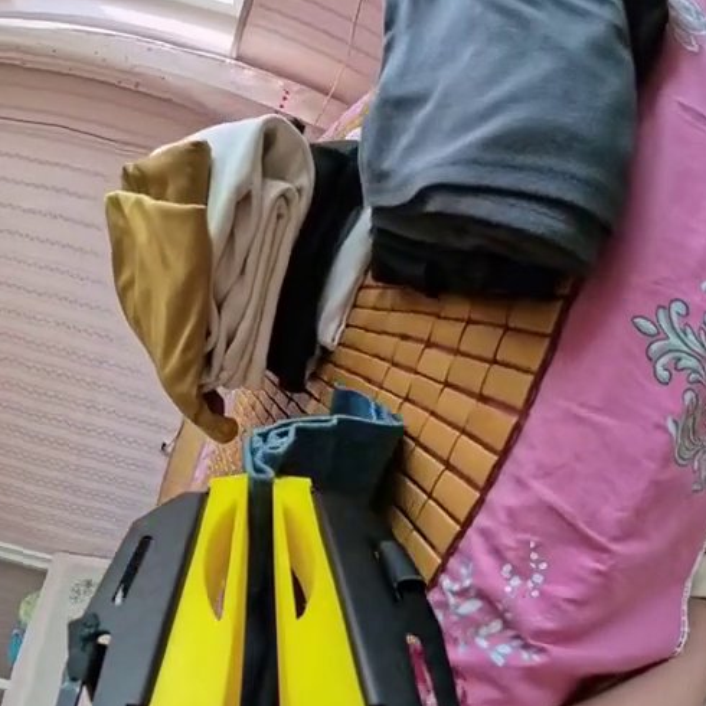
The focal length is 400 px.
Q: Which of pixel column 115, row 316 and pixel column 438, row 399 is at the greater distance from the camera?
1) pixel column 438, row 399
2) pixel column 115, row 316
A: 2) pixel column 115, row 316
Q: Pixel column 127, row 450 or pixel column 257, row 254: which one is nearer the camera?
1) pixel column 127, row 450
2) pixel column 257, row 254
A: 2) pixel column 257, row 254
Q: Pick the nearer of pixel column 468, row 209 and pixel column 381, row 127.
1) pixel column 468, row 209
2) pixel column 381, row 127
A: 1) pixel column 468, row 209
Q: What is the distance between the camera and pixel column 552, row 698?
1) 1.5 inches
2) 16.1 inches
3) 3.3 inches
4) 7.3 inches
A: 4) 7.3 inches
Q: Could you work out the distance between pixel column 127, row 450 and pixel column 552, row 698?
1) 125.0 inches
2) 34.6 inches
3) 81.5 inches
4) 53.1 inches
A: 3) 81.5 inches
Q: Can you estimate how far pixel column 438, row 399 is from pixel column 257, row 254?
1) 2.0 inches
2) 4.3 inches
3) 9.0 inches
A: 3) 9.0 inches
